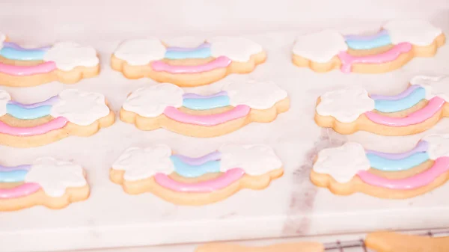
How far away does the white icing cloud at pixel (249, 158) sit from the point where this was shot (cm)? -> 55.6
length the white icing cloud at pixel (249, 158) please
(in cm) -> 3.5
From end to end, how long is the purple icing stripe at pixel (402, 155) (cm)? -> 3.6
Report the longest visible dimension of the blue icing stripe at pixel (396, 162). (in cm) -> 3.4
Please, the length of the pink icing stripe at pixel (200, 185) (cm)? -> 5.0
